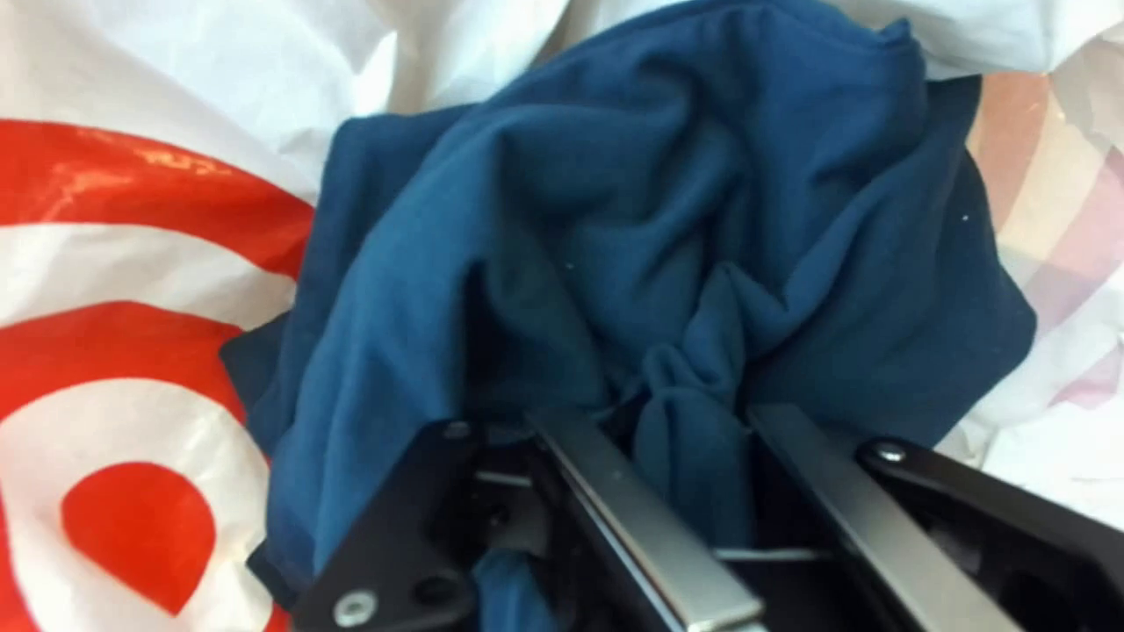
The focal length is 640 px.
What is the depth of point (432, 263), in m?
0.129
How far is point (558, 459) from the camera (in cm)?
10.5
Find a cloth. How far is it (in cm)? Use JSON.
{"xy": [685, 226], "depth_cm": 14.2}
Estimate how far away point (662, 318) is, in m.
0.139
